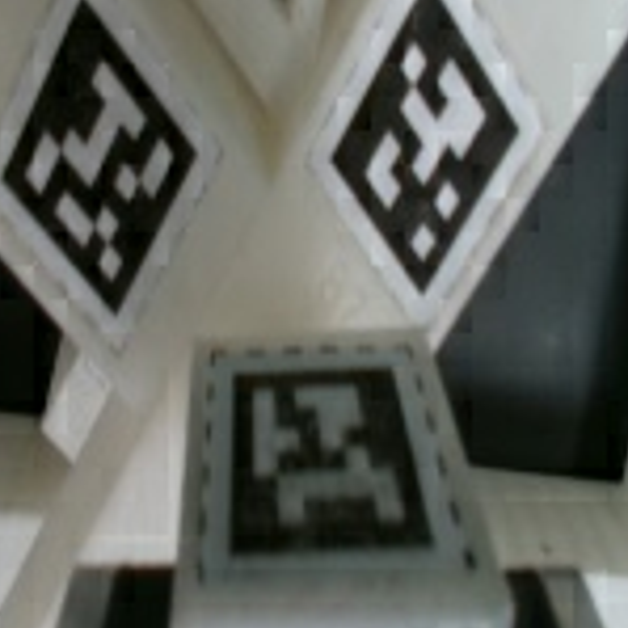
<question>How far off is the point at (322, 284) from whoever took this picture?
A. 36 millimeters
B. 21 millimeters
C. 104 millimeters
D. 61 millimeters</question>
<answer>C.</answer>
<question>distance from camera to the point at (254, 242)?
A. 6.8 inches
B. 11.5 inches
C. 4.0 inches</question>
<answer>C.</answer>
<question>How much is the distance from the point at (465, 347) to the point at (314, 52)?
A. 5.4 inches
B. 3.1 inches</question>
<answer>A.</answer>
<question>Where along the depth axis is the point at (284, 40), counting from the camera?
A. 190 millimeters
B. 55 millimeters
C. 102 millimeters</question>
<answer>C.</answer>
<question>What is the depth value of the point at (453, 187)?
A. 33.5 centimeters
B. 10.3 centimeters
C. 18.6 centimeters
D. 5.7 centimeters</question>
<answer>B.</answer>
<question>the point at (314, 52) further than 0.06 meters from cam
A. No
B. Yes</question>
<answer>B.</answer>
